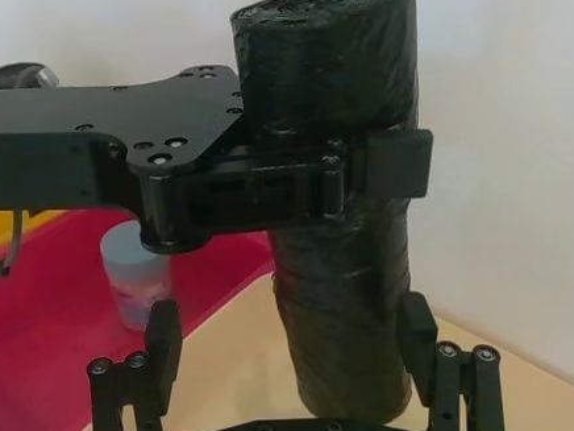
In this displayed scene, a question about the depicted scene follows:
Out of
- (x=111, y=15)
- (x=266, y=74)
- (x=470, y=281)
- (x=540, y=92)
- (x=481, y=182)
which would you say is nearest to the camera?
(x=266, y=74)

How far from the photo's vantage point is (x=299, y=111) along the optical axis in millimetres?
119

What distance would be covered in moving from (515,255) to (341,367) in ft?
0.567

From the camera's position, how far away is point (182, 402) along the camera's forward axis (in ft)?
1.101

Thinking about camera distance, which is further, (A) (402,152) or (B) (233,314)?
(B) (233,314)

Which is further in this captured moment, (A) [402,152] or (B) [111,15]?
(B) [111,15]

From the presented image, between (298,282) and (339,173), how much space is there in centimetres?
5.0

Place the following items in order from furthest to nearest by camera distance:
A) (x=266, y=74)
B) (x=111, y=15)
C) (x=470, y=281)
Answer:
(x=111, y=15)
(x=470, y=281)
(x=266, y=74)

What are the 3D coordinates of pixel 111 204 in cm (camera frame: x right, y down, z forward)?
(-4.8, -0.3, 14.0)

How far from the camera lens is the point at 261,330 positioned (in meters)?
0.390

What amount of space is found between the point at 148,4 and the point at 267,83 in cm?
32.0

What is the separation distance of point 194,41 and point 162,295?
195 millimetres

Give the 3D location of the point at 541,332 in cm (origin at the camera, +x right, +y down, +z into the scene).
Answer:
(15.2, 7.0, 31.8)

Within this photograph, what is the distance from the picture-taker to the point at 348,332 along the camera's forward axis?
16.6 centimetres

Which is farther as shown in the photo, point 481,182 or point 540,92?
point 481,182

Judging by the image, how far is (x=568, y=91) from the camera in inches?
9.66

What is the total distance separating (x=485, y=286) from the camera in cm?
32.8

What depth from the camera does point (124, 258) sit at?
36.8 cm

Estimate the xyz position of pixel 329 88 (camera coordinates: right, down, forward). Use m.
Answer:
(0.009, -0.028, 0.116)

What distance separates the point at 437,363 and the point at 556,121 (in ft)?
0.538

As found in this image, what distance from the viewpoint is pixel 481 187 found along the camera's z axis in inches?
11.66

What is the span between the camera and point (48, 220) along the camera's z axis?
0.419 metres

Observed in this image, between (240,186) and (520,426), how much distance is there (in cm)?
29.7
